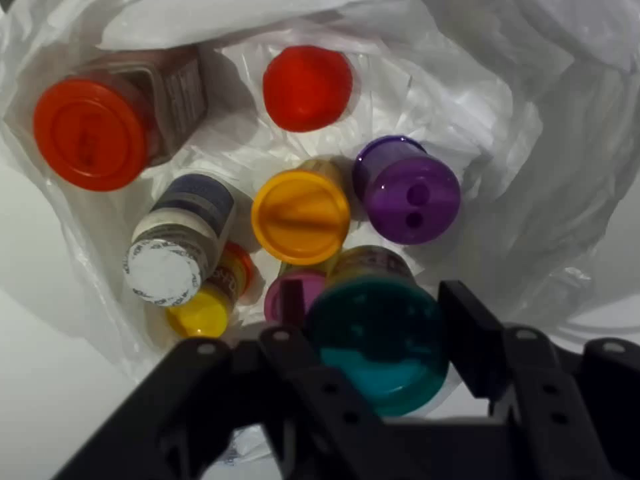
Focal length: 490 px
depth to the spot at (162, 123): 19.4 centimetres
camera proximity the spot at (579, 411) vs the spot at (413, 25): the spot at (579, 411)
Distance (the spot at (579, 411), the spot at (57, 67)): 23.3 centimetres
